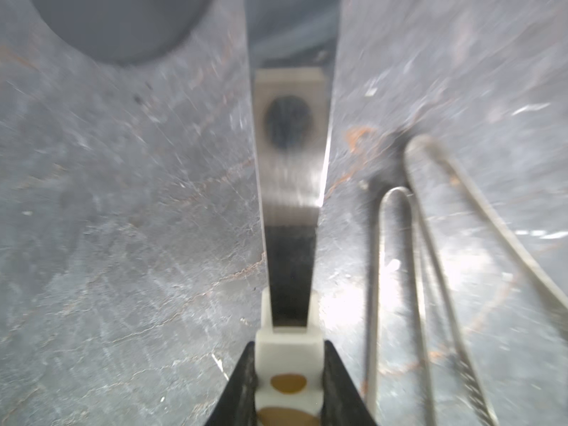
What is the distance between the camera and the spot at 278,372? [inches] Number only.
2.8
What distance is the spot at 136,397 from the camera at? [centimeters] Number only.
19.6
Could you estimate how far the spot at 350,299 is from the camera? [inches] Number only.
6.4
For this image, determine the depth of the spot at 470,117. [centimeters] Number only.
14.2
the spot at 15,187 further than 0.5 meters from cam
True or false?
False.
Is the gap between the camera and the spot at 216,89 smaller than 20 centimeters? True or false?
True.
